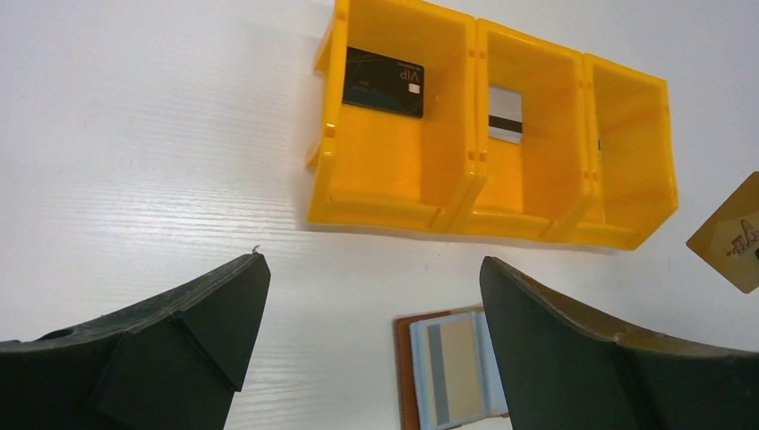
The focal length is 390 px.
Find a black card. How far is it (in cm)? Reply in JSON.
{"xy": [383, 70], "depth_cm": 36.0}
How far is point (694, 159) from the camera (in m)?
0.529
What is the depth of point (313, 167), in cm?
33.0
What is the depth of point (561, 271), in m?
0.418
